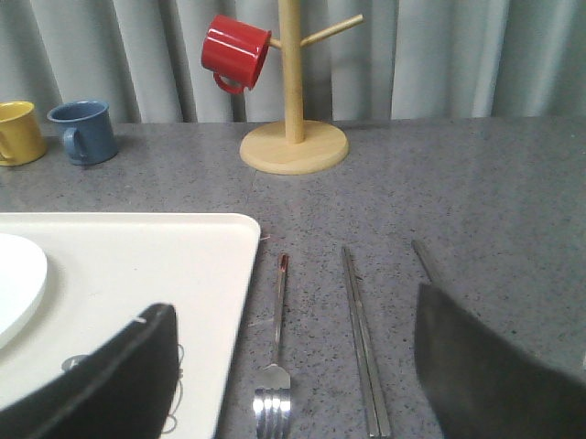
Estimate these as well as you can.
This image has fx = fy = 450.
<question>Is the tray at pixel x=116, y=264 neither right of the centre nor in the exact middle of the photo?
Options: yes | no</question>
<answer>yes</answer>
<question>Which way should the wrist camera pan, right or left, to bring the tray at pixel x=116, y=264 to the middle of the image?
Options: left | right</question>
<answer>left</answer>
